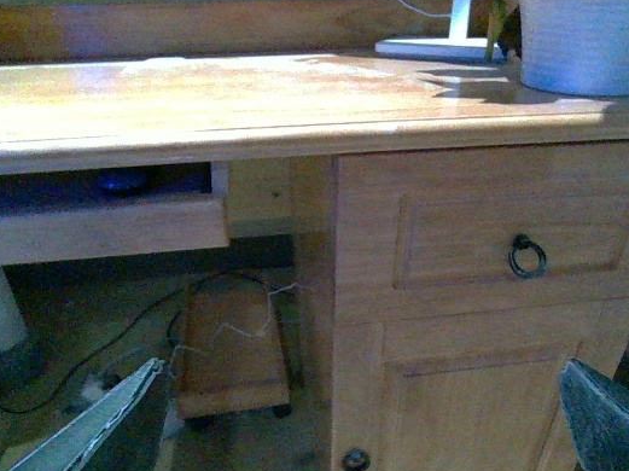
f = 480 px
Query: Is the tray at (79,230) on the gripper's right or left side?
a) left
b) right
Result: a) left
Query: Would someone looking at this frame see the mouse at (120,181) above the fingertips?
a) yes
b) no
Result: a) yes
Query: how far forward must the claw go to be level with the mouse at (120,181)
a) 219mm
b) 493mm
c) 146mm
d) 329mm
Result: d) 329mm
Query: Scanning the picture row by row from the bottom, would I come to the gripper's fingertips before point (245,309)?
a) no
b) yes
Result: b) yes
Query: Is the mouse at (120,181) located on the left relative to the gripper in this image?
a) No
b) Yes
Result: b) Yes
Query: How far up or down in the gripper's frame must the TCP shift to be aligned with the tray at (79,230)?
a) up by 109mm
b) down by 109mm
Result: b) down by 109mm
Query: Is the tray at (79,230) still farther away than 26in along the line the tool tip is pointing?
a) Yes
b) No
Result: b) No
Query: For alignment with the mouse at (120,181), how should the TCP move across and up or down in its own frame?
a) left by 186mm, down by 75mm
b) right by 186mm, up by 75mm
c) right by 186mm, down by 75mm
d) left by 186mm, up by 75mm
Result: a) left by 186mm, down by 75mm
